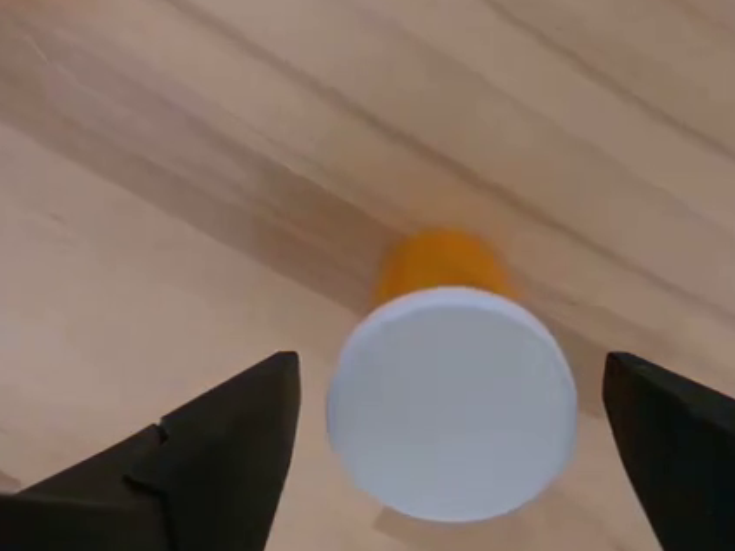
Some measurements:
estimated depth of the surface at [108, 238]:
168 millimetres
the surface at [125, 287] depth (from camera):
172 millimetres
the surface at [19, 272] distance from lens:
173 millimetres
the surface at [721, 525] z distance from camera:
70 millimetres
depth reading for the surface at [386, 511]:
187 millimetres
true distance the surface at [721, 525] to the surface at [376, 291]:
107 millimetres
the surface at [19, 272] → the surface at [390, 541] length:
144 millimetres
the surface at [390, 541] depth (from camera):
190 millimetres
